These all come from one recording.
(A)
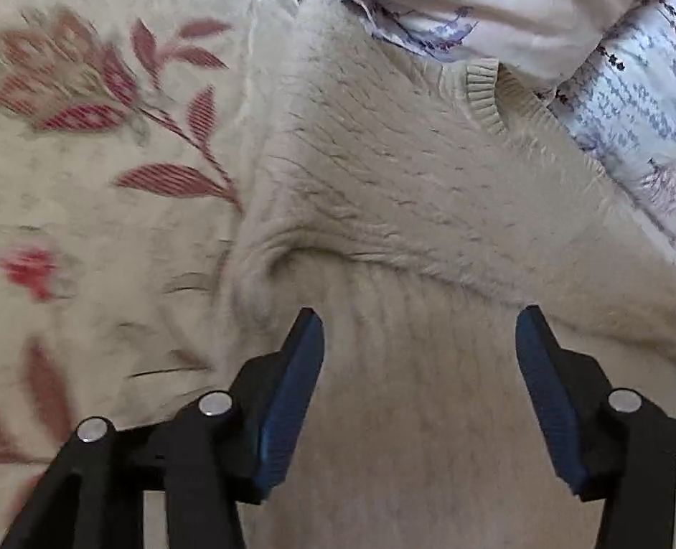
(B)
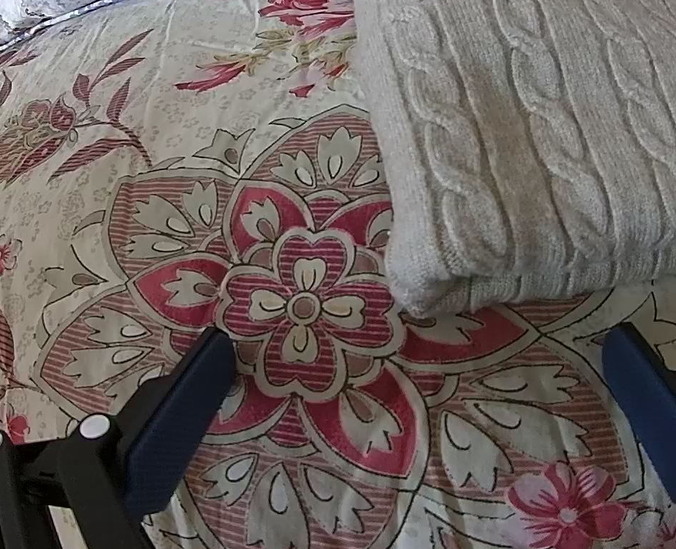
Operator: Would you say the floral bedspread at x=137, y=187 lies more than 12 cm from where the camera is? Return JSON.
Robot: {"result": true}
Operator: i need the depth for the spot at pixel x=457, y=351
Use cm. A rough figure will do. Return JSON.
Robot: {"result_cm": 11}
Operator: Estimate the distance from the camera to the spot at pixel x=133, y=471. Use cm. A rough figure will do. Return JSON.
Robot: {"result_cm": 7}
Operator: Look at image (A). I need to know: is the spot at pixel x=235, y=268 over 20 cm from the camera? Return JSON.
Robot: {"result": false}
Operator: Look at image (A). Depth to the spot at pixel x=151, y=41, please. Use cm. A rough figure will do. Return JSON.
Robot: {"result_cm": 17}
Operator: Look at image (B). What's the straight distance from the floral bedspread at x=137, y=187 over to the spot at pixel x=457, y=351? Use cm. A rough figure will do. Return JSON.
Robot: {"result_cm": 13}
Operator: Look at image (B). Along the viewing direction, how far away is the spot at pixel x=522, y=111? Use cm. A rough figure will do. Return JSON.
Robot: {"result_cm": 10}
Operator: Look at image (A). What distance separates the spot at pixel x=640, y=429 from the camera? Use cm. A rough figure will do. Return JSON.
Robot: {"result_cm": 6}
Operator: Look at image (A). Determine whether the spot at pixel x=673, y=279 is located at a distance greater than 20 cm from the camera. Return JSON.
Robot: {"result": true}
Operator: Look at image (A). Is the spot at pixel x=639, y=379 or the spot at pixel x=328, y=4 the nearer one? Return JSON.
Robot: {"result": "spot at pixel x=328, y=4"}
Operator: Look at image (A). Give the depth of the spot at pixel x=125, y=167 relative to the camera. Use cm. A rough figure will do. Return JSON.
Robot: {"result_cm": 15}
